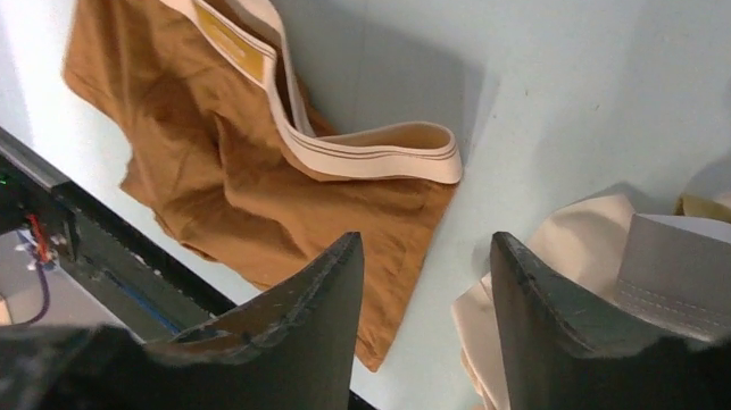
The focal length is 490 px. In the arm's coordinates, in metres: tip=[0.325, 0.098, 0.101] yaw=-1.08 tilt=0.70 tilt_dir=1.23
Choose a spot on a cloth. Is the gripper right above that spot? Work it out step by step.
Cloth: pixel (258, 185)
Spot straight below the gripper: (528, 154)
Gap right in the picture ≈ -0.163 m
Gap up in the picture ≈ -0.041 m
Picture right, in the arm's axes = (cos(yaw), sin(yaw)) = (cos(-1.08), sin(-1.08)) = (0.471, -0.882)
Picture up, in the arm's axes = (-sin(yaw), cos(yaw)) = (0.882, 0.471)
Move = gap right · picture right + gap up · picture up = -0.163 · (0.471, -0.882) + (-0.041) · (0.882, 0.471) = (-0.113, 0.124) m
New position = tip + move = (0.325, 0.098) + (-0.113, 0.124) = (0.212, 0.222) m
Length of the move = √((-0.113)² + 0.124²) = 0.168 m
Lined up (within 0.02 m)? 0.168 ≥ 0.02, so no
